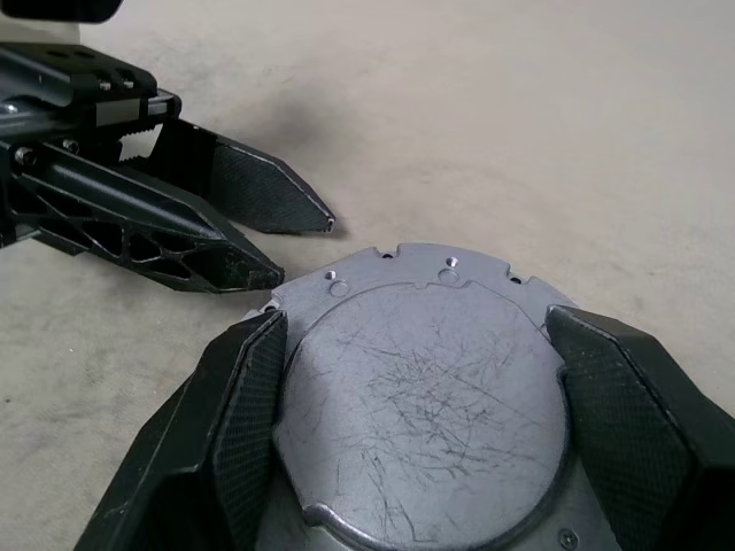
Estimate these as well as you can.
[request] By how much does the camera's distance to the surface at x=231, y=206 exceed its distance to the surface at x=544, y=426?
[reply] 7.4 centimeters
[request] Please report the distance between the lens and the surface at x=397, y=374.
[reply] 9.2 centimeters
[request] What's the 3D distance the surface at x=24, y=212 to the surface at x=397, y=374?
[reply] 9.7 centimeters
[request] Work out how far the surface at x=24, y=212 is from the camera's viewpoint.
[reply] 10.9 centimeters
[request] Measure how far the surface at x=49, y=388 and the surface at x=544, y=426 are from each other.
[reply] 12.0 centimeters
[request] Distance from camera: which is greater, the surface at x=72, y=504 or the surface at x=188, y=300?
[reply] the surface at x=188, y=300
